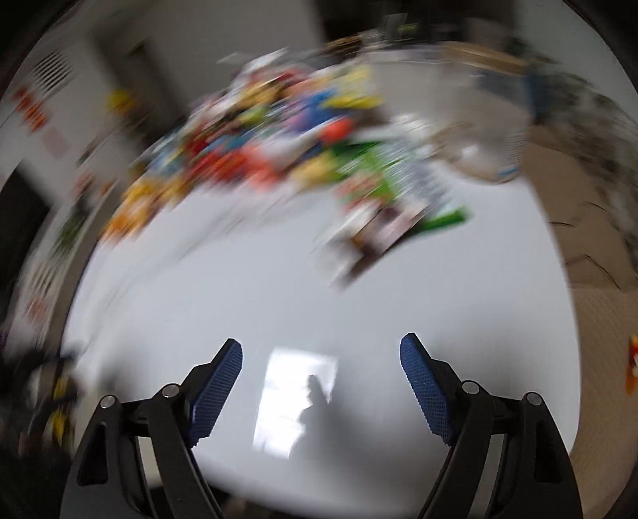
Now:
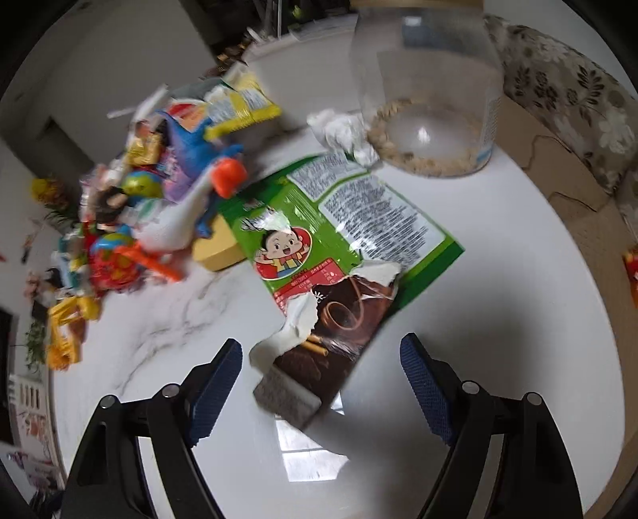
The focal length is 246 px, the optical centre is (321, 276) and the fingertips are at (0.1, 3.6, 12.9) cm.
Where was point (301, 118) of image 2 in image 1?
[393, 113]
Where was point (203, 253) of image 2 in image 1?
[297, 176]
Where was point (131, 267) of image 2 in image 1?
[232, 171]
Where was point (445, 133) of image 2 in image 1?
[484, 152]
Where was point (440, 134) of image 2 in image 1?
[481, 151]
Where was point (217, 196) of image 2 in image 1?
[320, 144]
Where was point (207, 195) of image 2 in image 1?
[315, 141]
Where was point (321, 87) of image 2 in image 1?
[414, 96]
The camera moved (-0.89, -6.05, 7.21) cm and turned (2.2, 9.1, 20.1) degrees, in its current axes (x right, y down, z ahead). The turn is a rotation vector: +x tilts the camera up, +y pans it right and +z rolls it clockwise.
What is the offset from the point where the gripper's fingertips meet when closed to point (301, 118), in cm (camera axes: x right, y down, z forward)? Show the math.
Same point in image 1: (393, 113)
Lens distortion: too large to triangulate
Depth by eye ~ 22.5 cm
Right of the camera ~ -2.2 cm
Down from the camera ~ -17.1 cm
Offset = (right, down, depth) - fingertips = (-2.2, -17.1, 22.5) - (0.1, 3.6, 12.9) = (-2.3, -20.7, 9.6) cm
Between the fingers? no
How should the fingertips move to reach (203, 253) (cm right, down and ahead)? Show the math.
Same point in image 1: (297, 176)
Lens distortion: too large to triangulate
Depth by eye ~ 16.7 cm
Right of the camera ~ -8.8 cm
Down from the camera ~ -1.7 cm
Offset = (right, down, depth) - fingertips = (-8.8, -1.7, 16.7) - (0.1, 3.6, 12.9) = (-8.9, -5.3, 3.8) cm
Between the fingers? no
